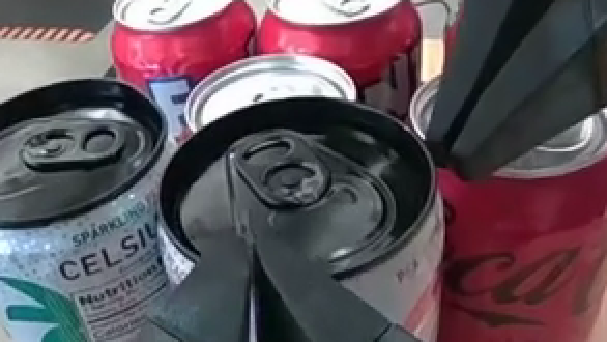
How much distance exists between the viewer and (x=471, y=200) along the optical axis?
0.612 feet

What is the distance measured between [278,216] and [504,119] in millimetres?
50

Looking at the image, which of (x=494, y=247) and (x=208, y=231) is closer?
(x=208, y=231)

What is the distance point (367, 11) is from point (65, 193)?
0.504 ft

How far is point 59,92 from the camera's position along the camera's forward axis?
165mm

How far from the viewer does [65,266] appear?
0.13 m

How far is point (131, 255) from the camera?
0.453 ft

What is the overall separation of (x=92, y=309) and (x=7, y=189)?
3.2cm

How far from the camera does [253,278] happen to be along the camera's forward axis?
0.09 metres

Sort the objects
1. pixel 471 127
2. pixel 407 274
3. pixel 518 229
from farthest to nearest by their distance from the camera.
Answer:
pixel 518 229 > pixel 471 127 > pixel 407 274

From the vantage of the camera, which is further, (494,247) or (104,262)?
(494,247)

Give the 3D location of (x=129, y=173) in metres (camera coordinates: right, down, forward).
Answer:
(-0.038, 0.000, 0.142)

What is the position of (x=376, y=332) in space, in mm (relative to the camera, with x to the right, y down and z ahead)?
(7, 17, 74)

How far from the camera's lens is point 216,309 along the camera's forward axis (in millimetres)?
77

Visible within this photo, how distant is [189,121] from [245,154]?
0.252 feet

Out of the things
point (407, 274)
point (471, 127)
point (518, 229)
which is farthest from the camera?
point (518, 229)

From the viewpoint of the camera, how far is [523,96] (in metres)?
0.14

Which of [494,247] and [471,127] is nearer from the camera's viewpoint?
[471,127]

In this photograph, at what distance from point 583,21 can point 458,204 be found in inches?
2.47

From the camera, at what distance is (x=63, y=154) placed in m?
0.14

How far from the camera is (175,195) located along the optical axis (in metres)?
0.13

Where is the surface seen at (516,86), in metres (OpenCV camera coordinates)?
(0.042, -0.017, 0.143)

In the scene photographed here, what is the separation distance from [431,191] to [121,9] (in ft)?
0.63
